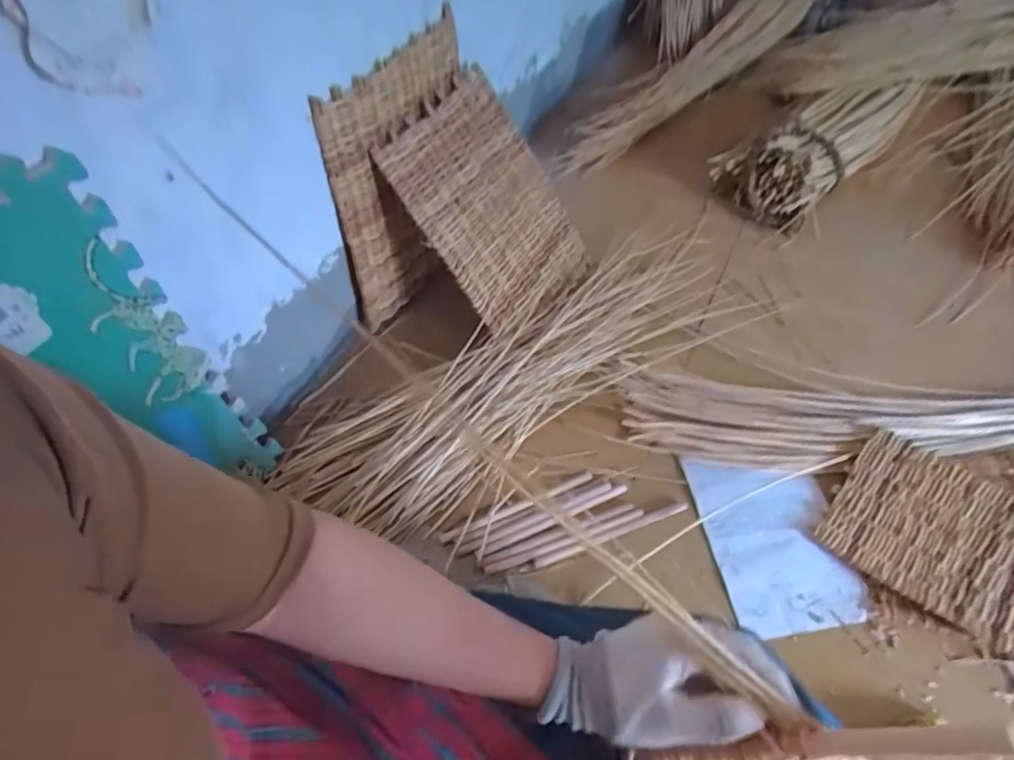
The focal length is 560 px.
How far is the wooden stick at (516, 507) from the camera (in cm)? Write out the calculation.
Endpoints: (440, 540), (591, 474)
Physical span: about 27.1 cm
Apparent span = sqrt((591 - 440)^2 + (540 - 474)^2) = 165 px
Depth = focal length * physical span / apparent span = 560 * 27.1 / 165 = 92.0 cm
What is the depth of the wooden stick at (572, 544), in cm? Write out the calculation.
Endpoints: (492, 573), (686, 505)
Physical span: about 33.3 cm
Apparent span = sqrt((686 - 492)^2 + (573 - 505)^2) = 206 px
Depth = focal length * physical span / apparent span = 560 * 33.3 / 206 = 90.5 cm
